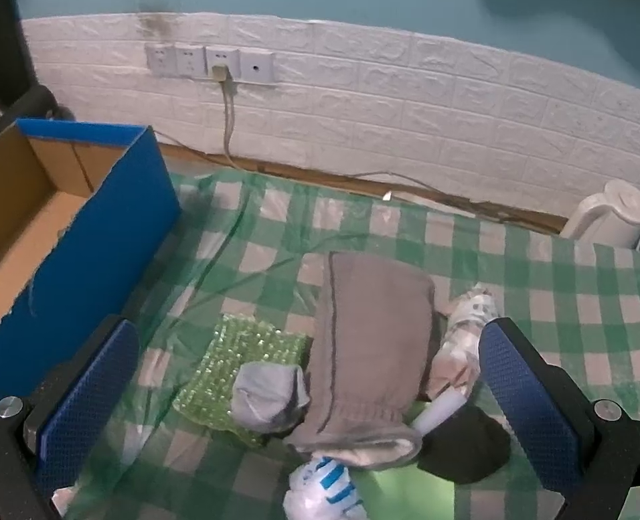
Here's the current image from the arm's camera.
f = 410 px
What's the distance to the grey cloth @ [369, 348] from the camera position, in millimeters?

About 304 mm.

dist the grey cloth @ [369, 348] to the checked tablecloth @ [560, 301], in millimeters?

Approximately 232 mm.

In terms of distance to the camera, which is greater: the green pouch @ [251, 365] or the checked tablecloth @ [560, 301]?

The more distant is the checked tablecloth.

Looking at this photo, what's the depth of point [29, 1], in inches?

Looks like 30.7 in.

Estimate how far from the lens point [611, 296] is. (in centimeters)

Looks like 38.0 cm.

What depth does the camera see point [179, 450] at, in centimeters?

Point [179, 450] sits about 28.4 cm away.

